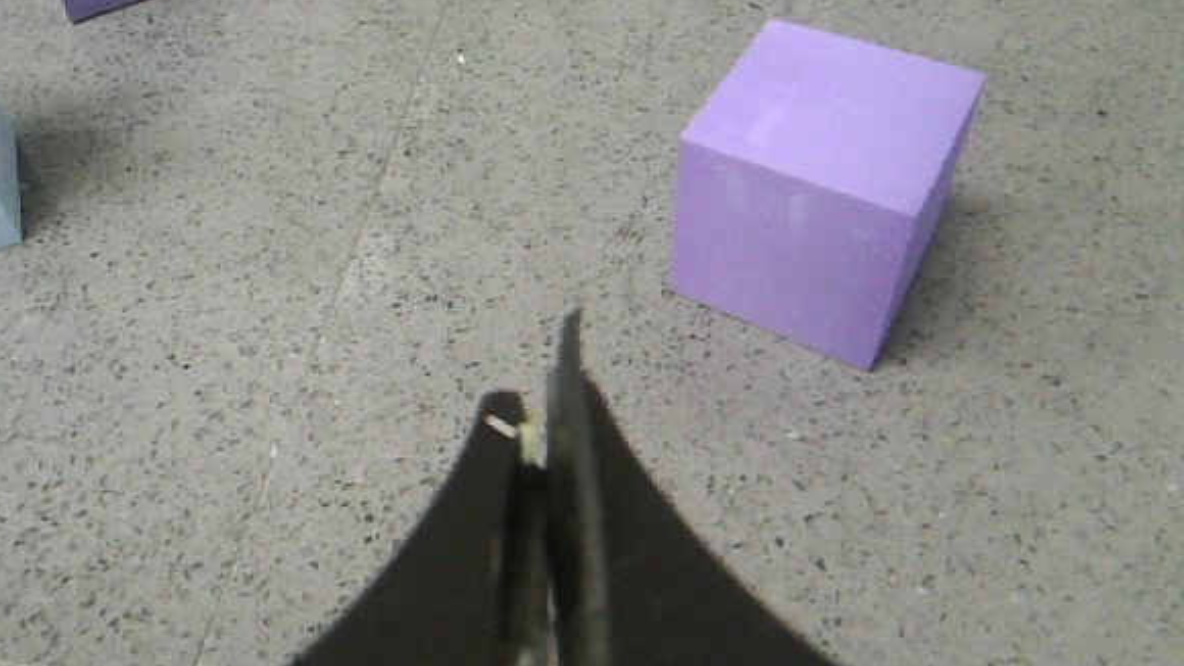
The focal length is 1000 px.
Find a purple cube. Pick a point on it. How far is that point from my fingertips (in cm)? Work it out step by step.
Where the fingertips would meet: pixel (550, 465), depth: about 11.7 cm
Purple cube: pixel (819, 156), depth: about 24.4 cm
Forward = object depth - fingertip depth = 24.4 - 11.7 = 12.7 cm
Right of the fingertips: about 6.9 cm
Down from the fingertips: about -4.0 cm
Straight-line distance = sqrt(forward^2 + right^2 + down^2) = sqrt(12.7^2 + 6.9^2 + (-4.0)^2) = 15.0 cm
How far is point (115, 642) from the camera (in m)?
0.229
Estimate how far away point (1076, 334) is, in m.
0.275
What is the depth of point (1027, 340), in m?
0.274
